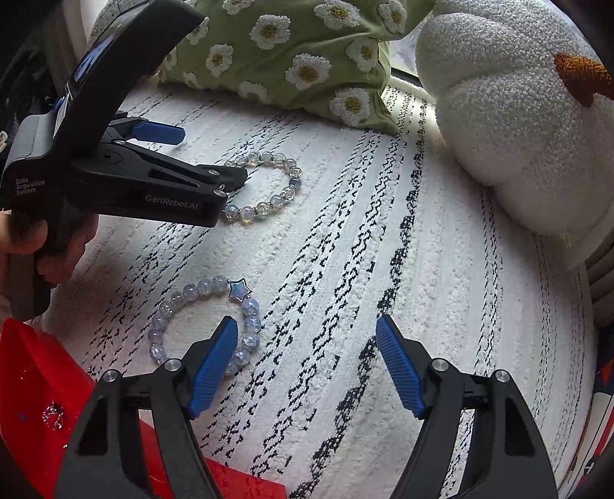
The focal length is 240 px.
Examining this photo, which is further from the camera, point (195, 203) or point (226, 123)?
point (226, 123)

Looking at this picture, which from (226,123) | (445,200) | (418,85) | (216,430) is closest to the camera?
(216,430)

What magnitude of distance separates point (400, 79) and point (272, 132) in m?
0.273

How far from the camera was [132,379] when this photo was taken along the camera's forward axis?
0.202 feet

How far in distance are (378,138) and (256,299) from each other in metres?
0.209

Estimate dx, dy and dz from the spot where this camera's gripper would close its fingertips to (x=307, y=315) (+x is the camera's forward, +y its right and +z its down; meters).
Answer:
(0.008, 0.000, -0.001)

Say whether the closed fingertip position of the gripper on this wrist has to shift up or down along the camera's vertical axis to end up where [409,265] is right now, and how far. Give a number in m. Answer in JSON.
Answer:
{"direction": "up", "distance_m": 0.029}

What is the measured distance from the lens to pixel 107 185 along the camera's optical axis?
69mm

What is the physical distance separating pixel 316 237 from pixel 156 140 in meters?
0.173

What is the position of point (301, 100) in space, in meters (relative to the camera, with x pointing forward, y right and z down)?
(0.216, -0.004, -0.167)

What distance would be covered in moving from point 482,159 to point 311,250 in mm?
197

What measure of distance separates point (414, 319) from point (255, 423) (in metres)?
0.118

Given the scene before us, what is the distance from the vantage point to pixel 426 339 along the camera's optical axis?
5.29 inches

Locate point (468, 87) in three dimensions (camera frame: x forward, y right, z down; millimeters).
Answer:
(142, 156, -161)

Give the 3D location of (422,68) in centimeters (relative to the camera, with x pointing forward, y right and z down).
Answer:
(18.8, 13.9, -22.0)

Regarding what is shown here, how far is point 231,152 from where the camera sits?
0.645ft

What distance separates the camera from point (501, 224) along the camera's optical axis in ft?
0.628

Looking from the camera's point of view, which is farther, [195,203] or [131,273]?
[131,273]

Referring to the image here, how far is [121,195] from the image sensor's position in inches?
3.04

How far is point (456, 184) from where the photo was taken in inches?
8.20

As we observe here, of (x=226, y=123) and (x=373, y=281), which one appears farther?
(x=226, y=123)

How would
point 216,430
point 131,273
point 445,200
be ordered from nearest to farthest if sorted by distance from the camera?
point 216,430 → point 131,273 → point 445,200

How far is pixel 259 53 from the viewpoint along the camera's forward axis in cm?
18.2

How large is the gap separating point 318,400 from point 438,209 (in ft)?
0.595

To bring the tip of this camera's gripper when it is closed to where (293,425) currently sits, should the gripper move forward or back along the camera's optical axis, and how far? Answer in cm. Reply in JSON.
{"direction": "back", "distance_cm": 2.3}

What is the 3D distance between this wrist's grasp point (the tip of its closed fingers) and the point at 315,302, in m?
0.015

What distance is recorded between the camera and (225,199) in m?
0.114
